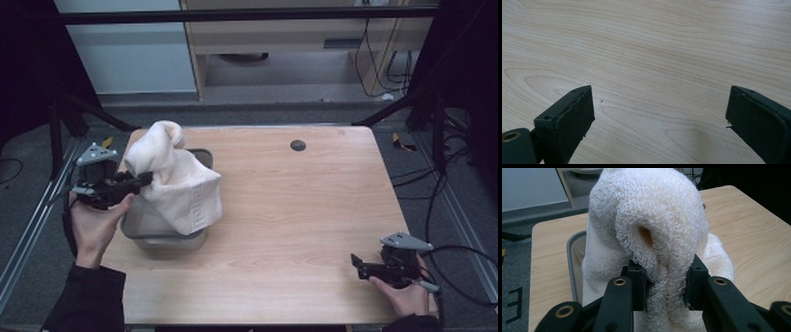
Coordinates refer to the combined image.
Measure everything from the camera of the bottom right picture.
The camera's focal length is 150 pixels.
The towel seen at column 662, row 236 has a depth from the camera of 7.3 centimetres.
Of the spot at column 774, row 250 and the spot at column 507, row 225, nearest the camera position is the spot at column 774, row 250.
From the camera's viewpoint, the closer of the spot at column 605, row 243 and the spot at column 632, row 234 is the spot at column 632, row 234.
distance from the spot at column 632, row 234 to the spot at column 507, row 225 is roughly 159.7 centimetres
